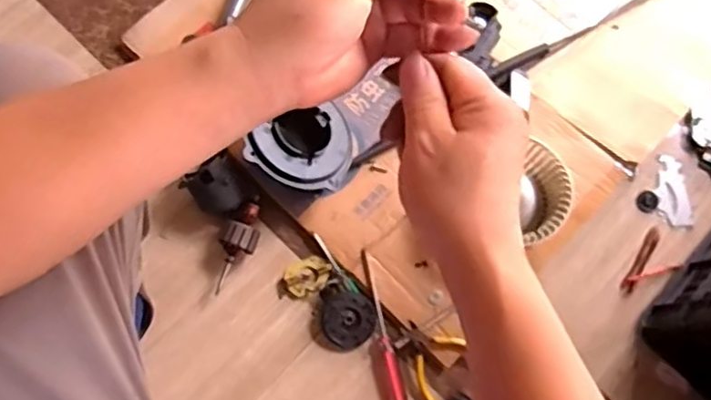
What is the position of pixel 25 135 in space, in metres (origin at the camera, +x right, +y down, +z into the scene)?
(-0.167, -0.033, 0.309)

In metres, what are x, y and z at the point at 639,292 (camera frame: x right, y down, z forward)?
(0.375, 0.123, 0.912)

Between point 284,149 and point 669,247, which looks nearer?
point 284,149

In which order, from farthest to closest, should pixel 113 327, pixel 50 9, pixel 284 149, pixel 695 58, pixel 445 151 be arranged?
pixel 695 58 → pixel 50 9 → pixel 284 149 → pixel 113 327 → pixel 445 151

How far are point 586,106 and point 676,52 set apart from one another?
0.537ft

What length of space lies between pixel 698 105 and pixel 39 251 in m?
0.923

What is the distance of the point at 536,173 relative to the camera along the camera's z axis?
853 millimetres

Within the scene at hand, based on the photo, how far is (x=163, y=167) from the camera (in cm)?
33.8

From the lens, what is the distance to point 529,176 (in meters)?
0.856

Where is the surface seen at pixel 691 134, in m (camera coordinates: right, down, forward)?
(0.471, -0.093, 0.974)

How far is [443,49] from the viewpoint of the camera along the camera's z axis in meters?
0.376

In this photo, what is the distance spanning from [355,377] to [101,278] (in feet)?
1.571

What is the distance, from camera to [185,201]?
32.55 inches

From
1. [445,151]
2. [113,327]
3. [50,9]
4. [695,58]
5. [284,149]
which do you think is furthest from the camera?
[695,58]

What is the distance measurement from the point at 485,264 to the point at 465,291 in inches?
0.83

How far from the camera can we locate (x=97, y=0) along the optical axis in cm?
90.5

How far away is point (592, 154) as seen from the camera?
91.3 centimetres

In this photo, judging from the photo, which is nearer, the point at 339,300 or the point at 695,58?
the point at 339,300

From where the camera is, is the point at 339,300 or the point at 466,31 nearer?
the point at 466,31

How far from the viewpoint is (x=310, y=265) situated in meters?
0.844

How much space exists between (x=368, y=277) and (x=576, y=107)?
385mm

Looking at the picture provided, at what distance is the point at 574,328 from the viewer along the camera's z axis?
0.904 meters

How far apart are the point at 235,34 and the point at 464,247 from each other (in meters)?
0.160
